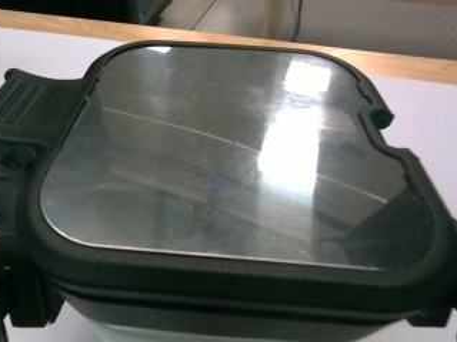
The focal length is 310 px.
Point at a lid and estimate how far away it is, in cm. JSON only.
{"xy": [220, 163], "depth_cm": 8.3}
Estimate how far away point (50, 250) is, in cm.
6.6
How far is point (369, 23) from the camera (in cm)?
133.8
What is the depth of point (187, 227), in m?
0.071
